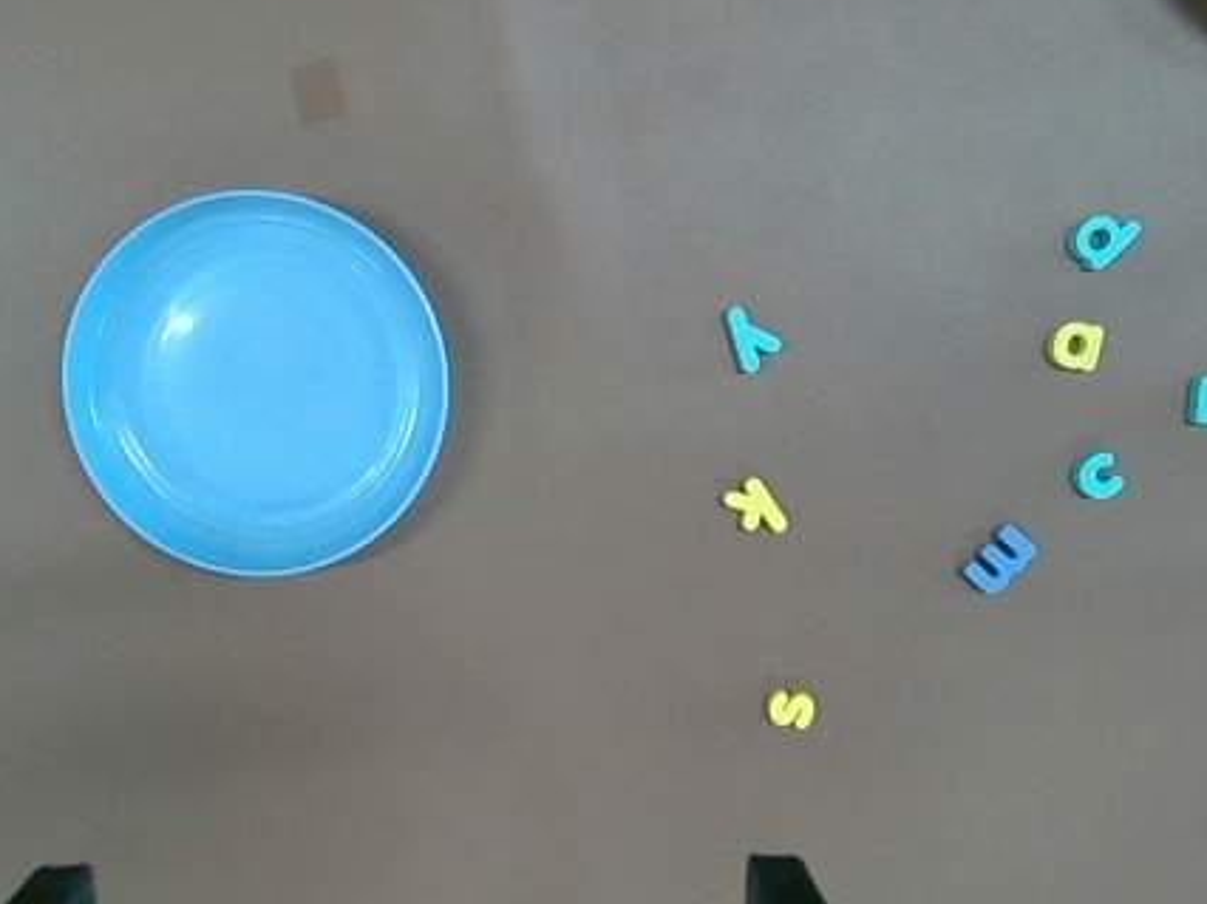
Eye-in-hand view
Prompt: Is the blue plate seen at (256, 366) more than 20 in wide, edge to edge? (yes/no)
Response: no

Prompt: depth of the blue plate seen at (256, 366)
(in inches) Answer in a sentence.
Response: I'd estimate 22.7 in.

